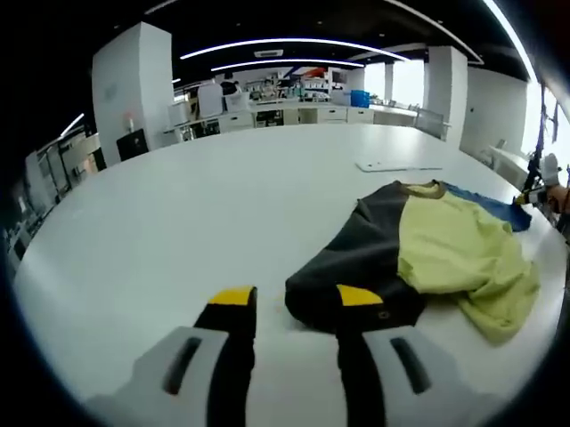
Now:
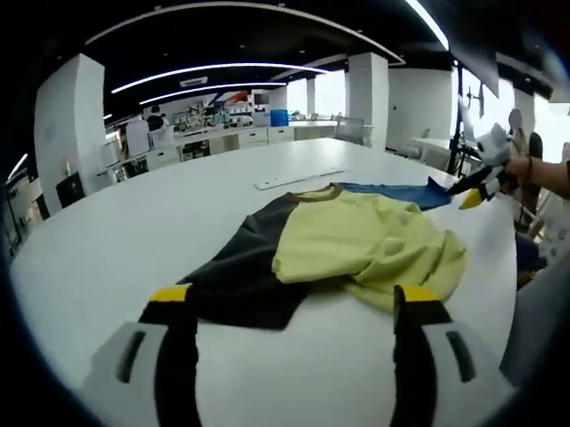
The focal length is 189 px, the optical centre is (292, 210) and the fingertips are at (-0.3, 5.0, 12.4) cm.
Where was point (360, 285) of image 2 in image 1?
[471, 302]
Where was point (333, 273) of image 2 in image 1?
[461, 287]
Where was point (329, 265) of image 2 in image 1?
[455, 277]
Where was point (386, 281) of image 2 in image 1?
[488, 302]
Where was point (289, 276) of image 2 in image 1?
[424, 284]
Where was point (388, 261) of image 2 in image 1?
[499, 282]
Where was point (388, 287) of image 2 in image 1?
[489, 309]
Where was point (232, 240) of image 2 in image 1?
[346, 226]
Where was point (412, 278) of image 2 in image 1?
[506, 304]
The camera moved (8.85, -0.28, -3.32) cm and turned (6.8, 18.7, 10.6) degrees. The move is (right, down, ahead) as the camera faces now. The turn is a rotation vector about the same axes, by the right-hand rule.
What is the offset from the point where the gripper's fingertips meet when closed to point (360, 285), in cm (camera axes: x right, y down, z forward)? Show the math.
Same point in image 1: (471, 302)
Lens distortion: too large to triangulate
Estimated depth ≈ 19.6 cm
Right of the camera ≈ 7.8 cm
Down from the camera ≈ 8.6 cm
From the fingertips = (right, down, depth) − fingertips = (7.8, 8.6, 19.6) − (-0.3, 5.0, 12.4) = (8.1, 3.6, 7.2) cm
Between the fingers? no
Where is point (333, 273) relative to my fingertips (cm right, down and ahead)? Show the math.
Same point in image 1: (461, 287)
Lens distortion: too large to triangulate
Estimated depth ≈ 19.3 cm
Right of the camera ≈ 4.4 cm
Down from the camera ≈ 6.8 cm
From the fingertips = (right, down, depth) − fingertips = (4.4, 6.8, 19.3) − (-0.3, 5.0, 12.4) = (4.7, 1.8, 6.9) cm
Between the fingers? no
